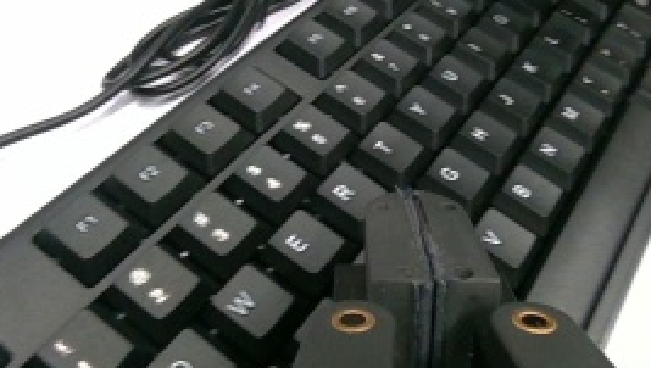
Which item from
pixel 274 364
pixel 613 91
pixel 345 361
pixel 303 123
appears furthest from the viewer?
pixel 613 91

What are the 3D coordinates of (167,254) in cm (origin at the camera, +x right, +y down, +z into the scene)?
(-3.5, 1.6, 12.1)

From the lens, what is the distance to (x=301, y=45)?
0.16 meters

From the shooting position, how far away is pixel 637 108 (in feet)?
0.55

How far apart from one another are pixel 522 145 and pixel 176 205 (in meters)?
0.10

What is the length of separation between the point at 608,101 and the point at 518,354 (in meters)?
0.14

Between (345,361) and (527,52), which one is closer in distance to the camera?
(345,361)

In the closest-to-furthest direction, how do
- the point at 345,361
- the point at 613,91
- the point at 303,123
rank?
1. the point at 345,361
2. the point at 303,123
3. the point at 613,91

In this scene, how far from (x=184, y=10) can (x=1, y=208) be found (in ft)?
0.29

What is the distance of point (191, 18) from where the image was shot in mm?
184

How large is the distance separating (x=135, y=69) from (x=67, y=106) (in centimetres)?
2.5

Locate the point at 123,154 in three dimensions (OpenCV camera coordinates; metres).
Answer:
(-0.052, -0.007, 0.141)

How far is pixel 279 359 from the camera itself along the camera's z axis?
4.52 inches

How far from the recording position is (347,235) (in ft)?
0.44

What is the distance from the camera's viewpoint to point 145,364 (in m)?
0.11

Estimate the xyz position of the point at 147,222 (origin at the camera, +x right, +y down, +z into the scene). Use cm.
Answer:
(-4.2, 0.9, 12.9)

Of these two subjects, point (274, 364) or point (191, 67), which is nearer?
point (274, 364)

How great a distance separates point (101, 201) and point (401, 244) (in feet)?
0.26

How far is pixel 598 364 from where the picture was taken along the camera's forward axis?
5.8 cm

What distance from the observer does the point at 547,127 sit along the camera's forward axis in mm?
157

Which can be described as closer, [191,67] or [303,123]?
[303,123]

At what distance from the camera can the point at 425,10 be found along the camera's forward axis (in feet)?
0.60

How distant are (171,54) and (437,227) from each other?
125mm
